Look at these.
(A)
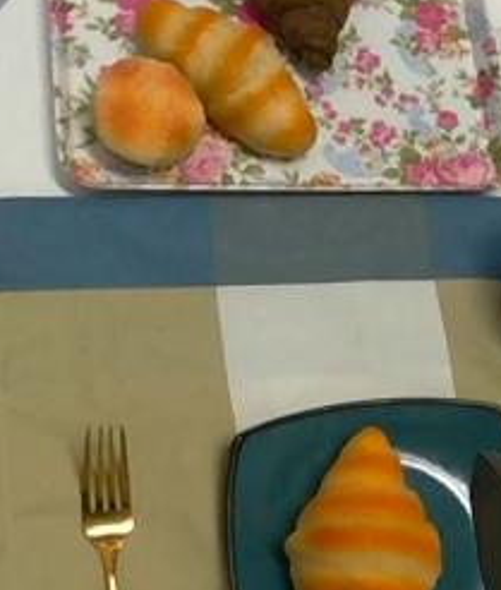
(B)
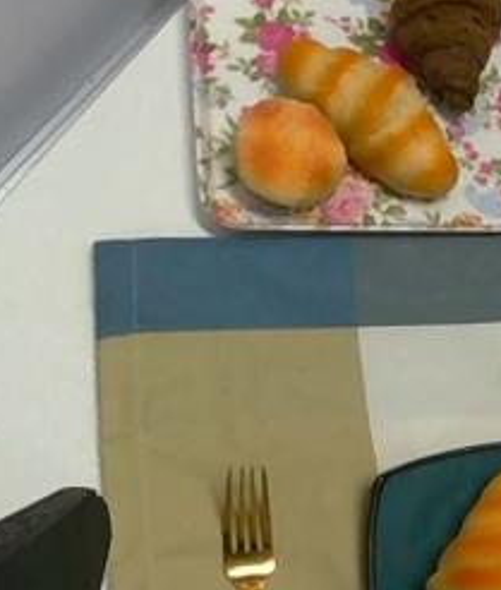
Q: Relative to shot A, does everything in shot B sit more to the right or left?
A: right
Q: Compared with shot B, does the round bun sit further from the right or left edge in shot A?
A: right
